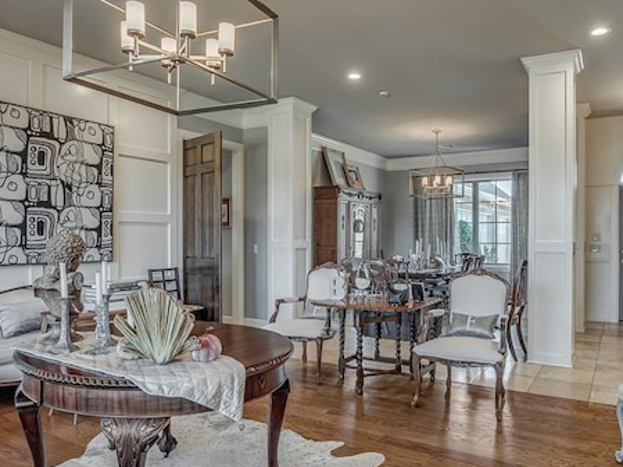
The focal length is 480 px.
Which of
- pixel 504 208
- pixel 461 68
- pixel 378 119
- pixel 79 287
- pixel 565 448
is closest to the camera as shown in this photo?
pixel 79 287

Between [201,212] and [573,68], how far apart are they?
4.15 m

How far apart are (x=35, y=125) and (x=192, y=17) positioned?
2776 millimetres

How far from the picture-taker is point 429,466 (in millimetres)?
2522

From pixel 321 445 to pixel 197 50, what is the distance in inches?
149

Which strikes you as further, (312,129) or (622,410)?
(312,129)

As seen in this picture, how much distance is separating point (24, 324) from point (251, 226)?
10.8 ft

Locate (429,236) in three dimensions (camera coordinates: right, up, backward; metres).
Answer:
(2.47, -0.06, -9.73)

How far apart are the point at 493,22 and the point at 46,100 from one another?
3.99 meters

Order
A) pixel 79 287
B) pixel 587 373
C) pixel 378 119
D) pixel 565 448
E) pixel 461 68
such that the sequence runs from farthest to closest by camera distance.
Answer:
pixel 378 119
pixel 461 68
pixel 587 373
pixel 565 448
pixel 79 287

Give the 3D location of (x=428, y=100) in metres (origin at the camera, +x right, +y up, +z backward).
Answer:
(1.50, 1.70, -6.03)

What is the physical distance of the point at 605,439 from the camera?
2754 mm

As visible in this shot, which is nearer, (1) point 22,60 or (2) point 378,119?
(1) point 22,60

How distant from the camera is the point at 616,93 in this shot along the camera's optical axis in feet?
17.9

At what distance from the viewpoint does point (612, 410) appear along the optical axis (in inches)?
126

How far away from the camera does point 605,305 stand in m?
6.63

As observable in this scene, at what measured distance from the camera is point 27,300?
13.9ft

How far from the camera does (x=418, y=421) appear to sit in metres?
3.16

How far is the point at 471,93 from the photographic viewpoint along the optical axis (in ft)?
18.7

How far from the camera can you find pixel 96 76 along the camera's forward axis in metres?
5.00

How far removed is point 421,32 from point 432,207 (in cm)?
599

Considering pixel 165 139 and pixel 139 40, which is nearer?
pixel 139 40

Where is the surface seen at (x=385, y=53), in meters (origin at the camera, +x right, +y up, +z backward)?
(0.71, 1.72, -4.54)
